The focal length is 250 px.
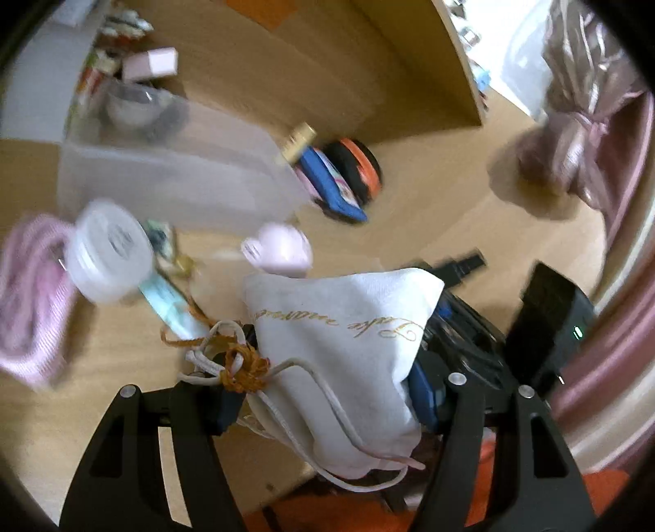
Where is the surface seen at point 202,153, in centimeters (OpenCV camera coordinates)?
(-18.2, -16.3, 31.1)

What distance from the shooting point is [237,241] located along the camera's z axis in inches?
10.42

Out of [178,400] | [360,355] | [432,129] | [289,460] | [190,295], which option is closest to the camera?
[178,400]

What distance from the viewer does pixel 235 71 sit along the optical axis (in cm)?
30.2

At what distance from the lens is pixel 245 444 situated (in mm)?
135

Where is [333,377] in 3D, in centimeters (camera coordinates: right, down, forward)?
(0.2, 4.0, 8.2)

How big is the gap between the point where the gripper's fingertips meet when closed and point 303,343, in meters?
0.043

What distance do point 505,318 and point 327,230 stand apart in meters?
0.353

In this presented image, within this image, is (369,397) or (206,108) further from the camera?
(206,108)

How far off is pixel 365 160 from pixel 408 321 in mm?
435

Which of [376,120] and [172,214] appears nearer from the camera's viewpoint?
[172,214]

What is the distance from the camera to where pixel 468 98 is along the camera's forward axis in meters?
0.307

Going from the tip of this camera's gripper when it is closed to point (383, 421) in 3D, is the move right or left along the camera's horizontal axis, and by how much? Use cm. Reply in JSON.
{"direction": "right", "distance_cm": 1.9}

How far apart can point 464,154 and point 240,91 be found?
0.420 metres

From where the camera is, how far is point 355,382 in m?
0.079

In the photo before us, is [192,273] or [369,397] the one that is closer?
[369,397]

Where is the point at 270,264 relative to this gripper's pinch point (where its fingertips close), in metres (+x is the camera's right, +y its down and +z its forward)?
(-0.049, -0.035, 0.088)

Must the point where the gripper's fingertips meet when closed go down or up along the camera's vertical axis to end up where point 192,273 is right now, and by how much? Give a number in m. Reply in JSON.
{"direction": "up", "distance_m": 0.027}

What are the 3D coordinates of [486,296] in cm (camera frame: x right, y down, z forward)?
(27.4, 5.6, 36.9)

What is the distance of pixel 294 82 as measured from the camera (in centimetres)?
37.0

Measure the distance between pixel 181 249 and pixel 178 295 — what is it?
55 mm

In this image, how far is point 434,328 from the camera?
0.144 metres

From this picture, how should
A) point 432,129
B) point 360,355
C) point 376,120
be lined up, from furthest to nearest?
point 376,120
point 432,129
point 360,355

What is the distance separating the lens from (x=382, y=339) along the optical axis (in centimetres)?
8.6

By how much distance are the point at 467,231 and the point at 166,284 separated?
444 mm

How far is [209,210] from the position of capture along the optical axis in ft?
0.722

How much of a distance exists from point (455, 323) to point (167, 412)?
205 mm
